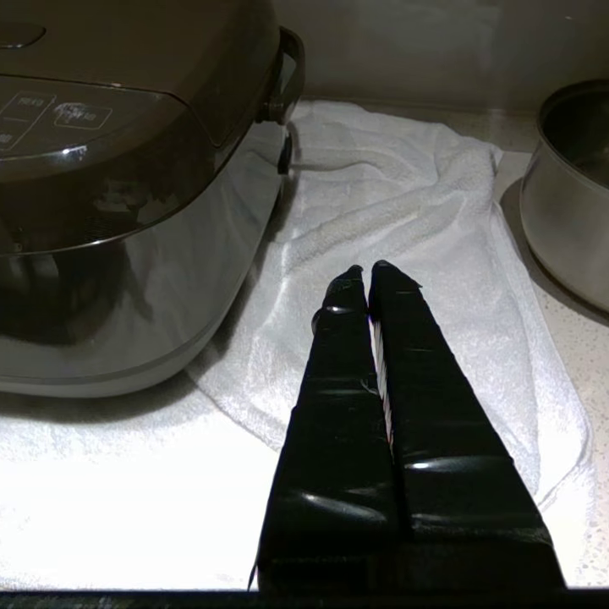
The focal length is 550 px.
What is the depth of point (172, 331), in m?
0.31
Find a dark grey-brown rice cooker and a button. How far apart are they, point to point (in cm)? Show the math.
Dark grey-brown rice cooker: at (41, 142), depth ≈ 23.2 cm
Button: at (78, 115), depth ≈ 24.5 cm
Gap across the image ≈ 1.9 cm
Depth gap = 24.5 - 23.2 = 1.3 cm
Total distance = √(gap across the image² + depth gap²) = √(1.9² + 1.3²) = 2.3 cm
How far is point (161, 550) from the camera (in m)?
0.30
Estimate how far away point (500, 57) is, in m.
0.61
